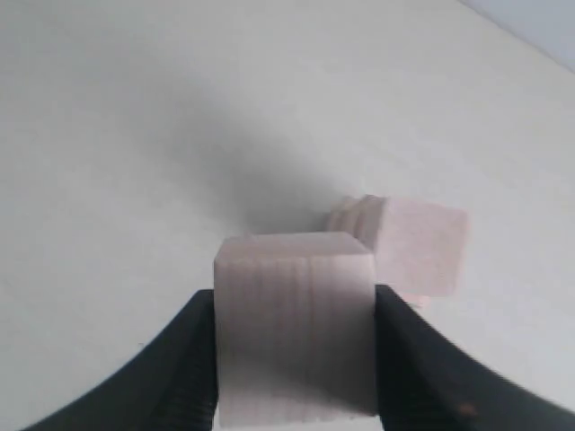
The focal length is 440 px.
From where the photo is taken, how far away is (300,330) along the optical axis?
0.094 metres

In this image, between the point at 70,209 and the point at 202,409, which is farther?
the point at 70,209

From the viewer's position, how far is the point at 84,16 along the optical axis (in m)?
0.454

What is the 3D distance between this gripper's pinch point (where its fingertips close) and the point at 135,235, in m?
0.325

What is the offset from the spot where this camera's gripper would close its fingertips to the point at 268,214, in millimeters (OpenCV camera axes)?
(-19, -19, 307)

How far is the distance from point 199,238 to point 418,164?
0.229 m

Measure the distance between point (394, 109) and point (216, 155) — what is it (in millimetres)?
190

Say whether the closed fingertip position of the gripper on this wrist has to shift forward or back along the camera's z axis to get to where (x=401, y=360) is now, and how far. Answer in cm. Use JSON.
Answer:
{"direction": "back", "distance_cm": 3.1}

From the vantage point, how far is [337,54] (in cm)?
47.0

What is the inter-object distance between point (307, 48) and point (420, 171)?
174 millimetres

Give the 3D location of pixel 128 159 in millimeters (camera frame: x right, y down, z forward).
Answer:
(-152, -38, 427)

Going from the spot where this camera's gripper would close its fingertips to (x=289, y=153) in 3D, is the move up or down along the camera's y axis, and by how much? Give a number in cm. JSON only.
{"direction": "up", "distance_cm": 7.9}

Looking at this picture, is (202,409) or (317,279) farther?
(317,279)

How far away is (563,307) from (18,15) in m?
0.610

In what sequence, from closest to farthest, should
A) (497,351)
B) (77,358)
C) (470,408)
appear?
(470,408)
(77,358)
(497,351)

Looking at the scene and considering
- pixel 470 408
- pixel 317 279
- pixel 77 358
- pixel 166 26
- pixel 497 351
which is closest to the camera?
pixel 470 408

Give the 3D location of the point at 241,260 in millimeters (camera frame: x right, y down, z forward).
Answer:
(-11, 15, 107)

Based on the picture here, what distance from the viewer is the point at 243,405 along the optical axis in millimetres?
68

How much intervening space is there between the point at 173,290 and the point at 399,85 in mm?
307

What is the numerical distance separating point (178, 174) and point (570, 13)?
1.363ft

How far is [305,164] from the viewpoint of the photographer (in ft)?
1.446

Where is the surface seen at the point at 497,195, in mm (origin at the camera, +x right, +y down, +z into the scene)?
(213, -3, 450)

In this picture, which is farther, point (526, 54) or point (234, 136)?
point (526, 54)

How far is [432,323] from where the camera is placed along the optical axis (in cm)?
41.8

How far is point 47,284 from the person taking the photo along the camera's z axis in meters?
0.397

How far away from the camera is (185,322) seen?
0.326 feet

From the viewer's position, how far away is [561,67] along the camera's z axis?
488 millimetres
